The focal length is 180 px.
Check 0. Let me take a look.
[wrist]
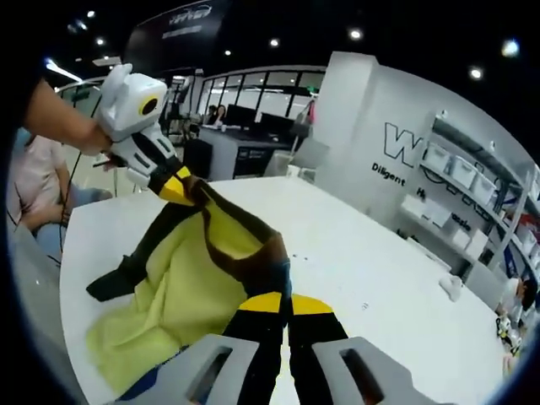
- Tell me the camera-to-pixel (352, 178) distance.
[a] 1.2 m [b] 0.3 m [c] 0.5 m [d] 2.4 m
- [d] 2.4 m
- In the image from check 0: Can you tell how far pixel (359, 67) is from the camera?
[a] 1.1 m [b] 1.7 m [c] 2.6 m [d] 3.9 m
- [b] 1.7 m
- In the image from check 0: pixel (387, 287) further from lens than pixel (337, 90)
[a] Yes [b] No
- [b] No
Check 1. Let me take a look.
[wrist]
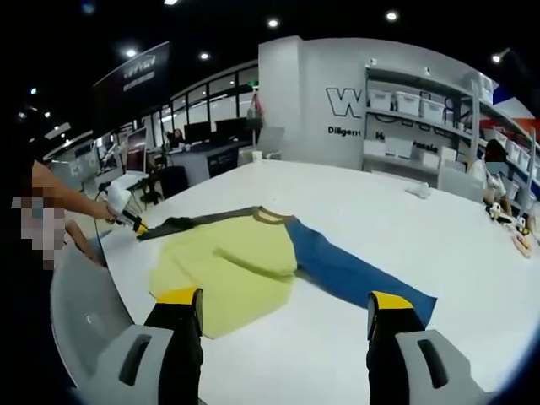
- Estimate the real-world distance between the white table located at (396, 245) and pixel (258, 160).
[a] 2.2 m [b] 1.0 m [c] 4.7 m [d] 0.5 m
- [b] 1.0 m
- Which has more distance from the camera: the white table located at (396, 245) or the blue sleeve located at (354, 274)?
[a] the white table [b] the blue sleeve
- [a] the white table
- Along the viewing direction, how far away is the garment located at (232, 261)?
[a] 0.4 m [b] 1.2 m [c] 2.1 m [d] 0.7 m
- [a] 0.4 m
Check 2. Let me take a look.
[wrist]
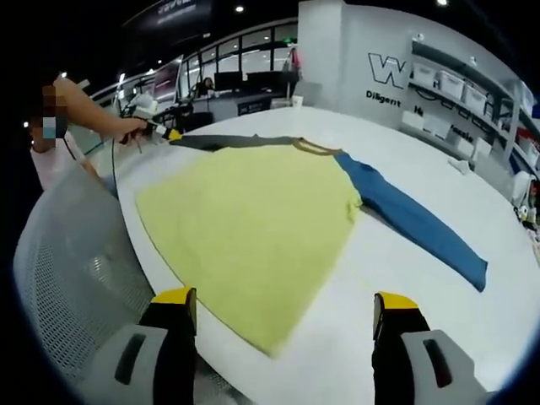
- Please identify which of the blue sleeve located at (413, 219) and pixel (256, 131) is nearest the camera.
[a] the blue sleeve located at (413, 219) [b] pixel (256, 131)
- [a] the blue sleeve located at (413, 219)
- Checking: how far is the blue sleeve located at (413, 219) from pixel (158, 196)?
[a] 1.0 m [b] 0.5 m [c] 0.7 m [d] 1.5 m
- [b] 0.5 m
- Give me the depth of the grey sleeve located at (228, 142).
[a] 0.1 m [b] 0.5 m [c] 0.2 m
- [b] 0.5 m
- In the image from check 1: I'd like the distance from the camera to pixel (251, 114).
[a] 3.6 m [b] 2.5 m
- [b] 2.5 m
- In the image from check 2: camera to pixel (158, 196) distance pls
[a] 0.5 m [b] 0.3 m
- [b] 0.3 m
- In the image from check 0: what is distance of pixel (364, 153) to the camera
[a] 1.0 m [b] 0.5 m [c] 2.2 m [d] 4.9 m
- [c] 2.2 m
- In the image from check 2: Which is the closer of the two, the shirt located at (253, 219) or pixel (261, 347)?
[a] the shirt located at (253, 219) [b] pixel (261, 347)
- [b] pixel (261, 347)
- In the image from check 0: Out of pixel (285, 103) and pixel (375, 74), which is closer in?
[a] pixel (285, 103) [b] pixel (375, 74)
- [b] pixel (375, 74)
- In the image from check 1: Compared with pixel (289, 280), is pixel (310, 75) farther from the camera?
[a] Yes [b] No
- [a] Yes
